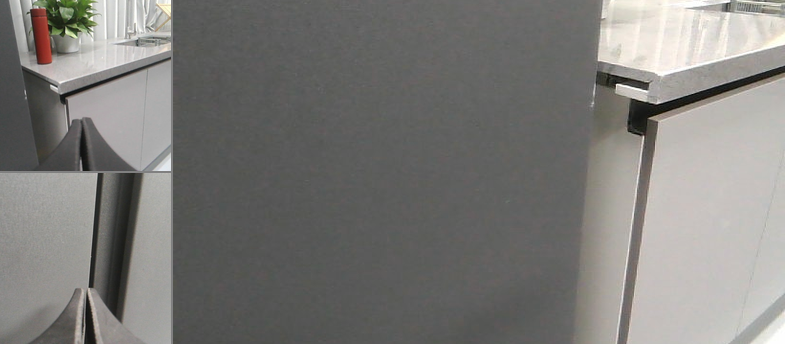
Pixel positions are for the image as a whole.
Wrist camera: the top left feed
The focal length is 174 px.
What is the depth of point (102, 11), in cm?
147.6
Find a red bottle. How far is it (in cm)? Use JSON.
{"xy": [40, 36], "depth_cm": 76.5}
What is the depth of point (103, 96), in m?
0.733
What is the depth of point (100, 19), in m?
1.489
